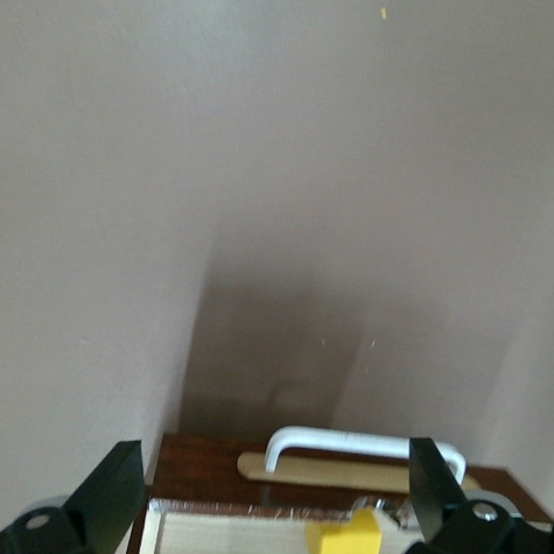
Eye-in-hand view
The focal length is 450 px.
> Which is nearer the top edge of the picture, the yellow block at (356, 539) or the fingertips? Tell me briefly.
The fingertips are closer to the top edge than the yellow block at (356, 539).
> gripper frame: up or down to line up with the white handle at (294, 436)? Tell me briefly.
Go down.
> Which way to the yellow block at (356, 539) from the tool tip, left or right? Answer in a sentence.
The yellow block at (356, 539) is positioned to the gripper's right.
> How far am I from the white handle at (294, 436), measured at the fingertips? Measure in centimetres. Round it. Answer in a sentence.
The white handle at (294, 436) lies roughly 18 cm from the fingertips.
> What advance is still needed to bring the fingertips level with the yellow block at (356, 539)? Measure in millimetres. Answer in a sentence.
In the pointing direction, the distance still to close between the jaws and the yellow block at (356, 539) is 159 mm.
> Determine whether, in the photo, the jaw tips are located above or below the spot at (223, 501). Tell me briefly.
The jaw tips appear above the spot at (223, 501) in the photo.
